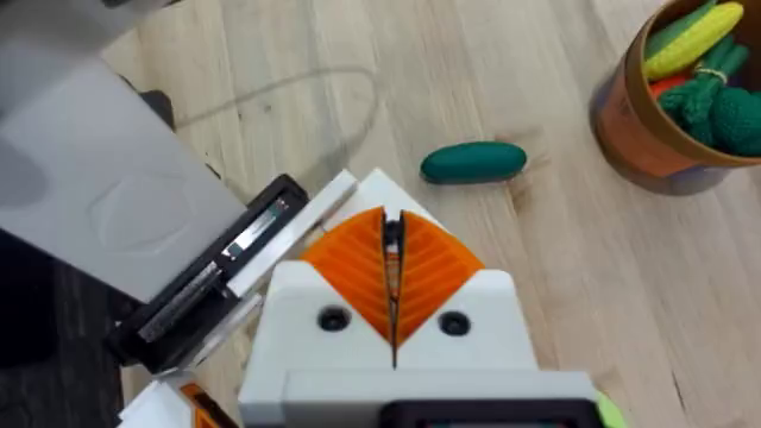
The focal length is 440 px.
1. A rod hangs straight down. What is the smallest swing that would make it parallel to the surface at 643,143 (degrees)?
4
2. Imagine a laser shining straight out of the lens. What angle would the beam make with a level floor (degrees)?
79
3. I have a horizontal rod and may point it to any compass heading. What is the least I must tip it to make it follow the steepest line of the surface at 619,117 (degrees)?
85
